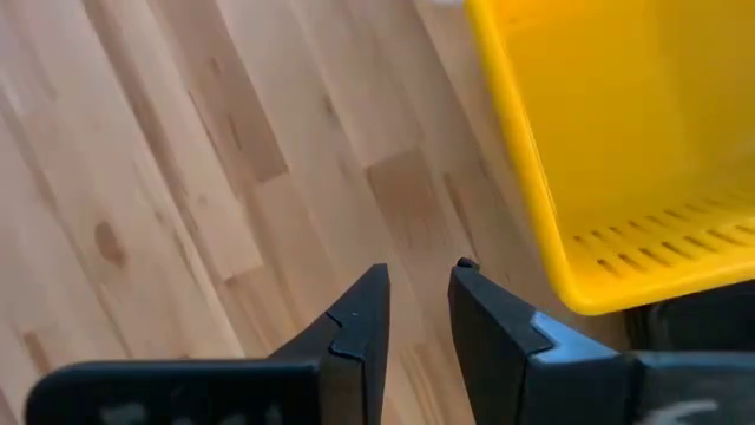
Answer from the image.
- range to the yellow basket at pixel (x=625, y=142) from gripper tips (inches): 7.0
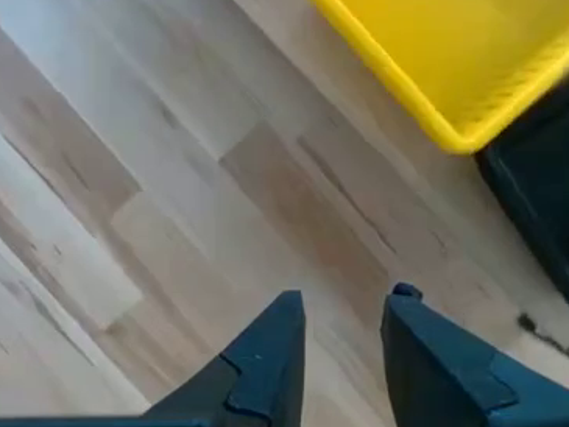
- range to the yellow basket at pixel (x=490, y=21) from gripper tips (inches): 10.0
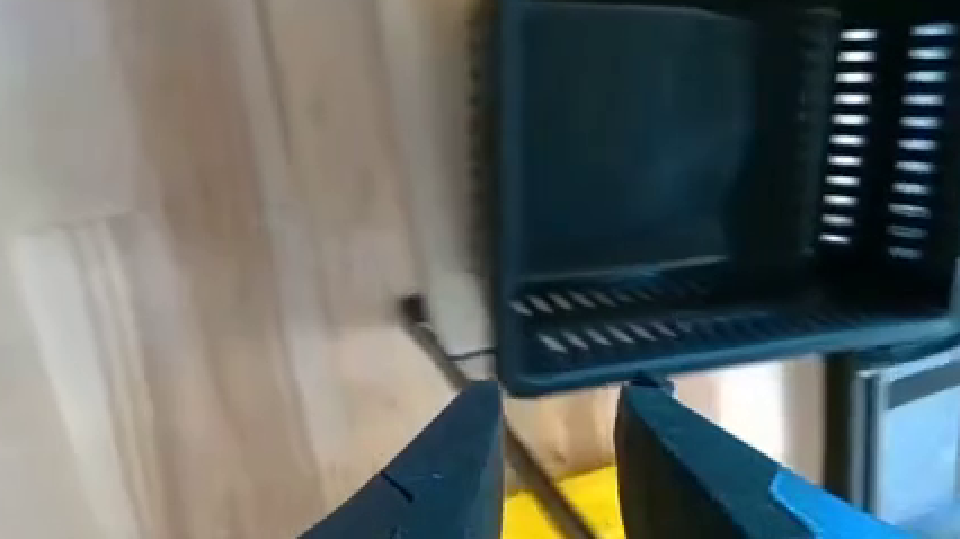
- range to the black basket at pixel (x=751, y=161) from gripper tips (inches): 7.4
